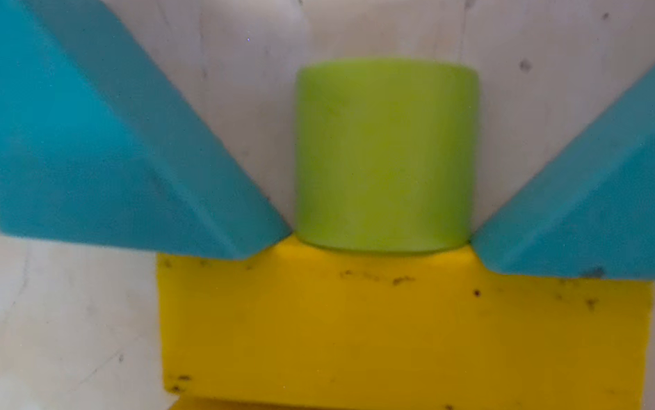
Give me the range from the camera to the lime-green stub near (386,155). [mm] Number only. 81
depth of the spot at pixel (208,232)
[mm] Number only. 74
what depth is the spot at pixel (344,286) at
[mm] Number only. 85
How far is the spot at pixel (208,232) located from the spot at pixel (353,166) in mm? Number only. 26
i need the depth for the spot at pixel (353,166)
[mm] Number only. 82
